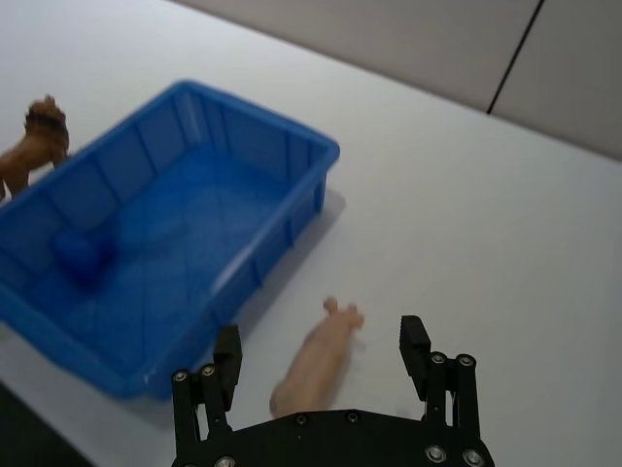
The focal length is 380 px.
How much farther off is point [347, 61] than point [92, 426]? Measure in m. Format: JSON Answer: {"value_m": 0.268}
How much farther off is point [422, 18] than the lion doll @ [34, 141]? Measure in m. Format: JSON Answer: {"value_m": 0.090}
How much farther off is point [135, 162] than point [392, 369]? Measure in m. Format: JSON Answer: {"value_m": 0.066}
